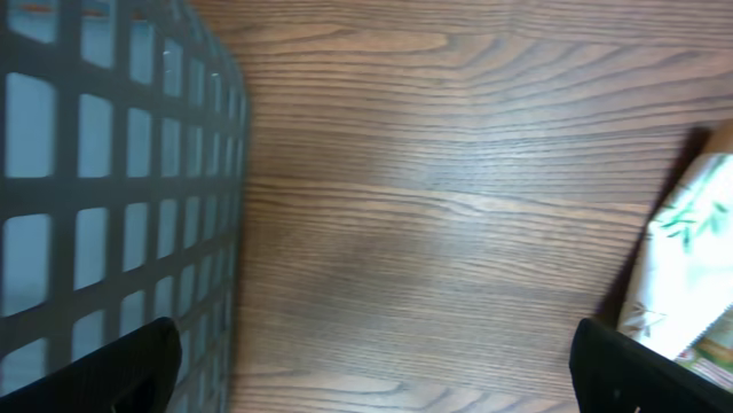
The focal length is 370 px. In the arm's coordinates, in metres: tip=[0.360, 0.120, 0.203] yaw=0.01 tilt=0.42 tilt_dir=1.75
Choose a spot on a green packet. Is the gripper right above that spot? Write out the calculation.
Green packet: pixel (706, 359)
Where the gripper would land: (385, 237)
Gap right in the image ≈ 0.232 m
Gap up in the image ≈ -0.079 m
Image right, in the arm's axes = (cos(yaw), sin(yaw)) = (cos(0.01), sin(0.01)) = (1.000, 0.010)
Image up, in the arm's axes = (-sin(yaw), cos(yaw)) = (-0.010, 1.000)
Move = gap right * image right + gap up * image up = 0.232 * (1.000, 0.010) + (-0.079) * (-0.010, 1.000) = (0.233, -0.077) m
Target = tip + move = (0.360, 0.120) + (0.233, -0.077) = (0.593, 0.043) m
Length of the move = sqrt(0.233^2 + (-0.077)^2) = 0.245 m
Lined up (within 0.02 m)? 0.245 >= 0.02, so no
